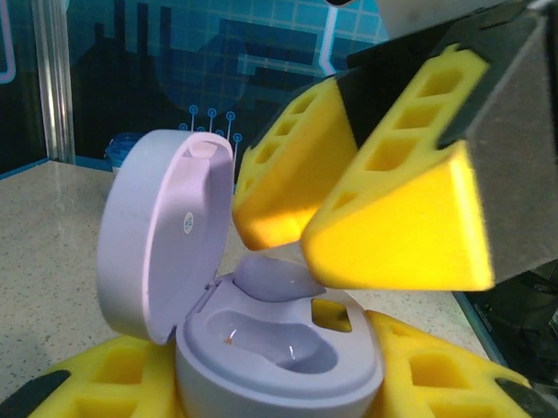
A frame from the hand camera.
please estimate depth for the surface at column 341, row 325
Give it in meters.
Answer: 0.08 meters
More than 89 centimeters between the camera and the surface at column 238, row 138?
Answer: nope
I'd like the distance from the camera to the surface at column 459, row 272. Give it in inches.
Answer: 3 inches
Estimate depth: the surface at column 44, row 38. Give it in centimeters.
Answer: 63 centimeters
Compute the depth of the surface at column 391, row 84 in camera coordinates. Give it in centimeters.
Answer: 13 centimeters
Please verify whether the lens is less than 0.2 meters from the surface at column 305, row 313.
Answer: yep
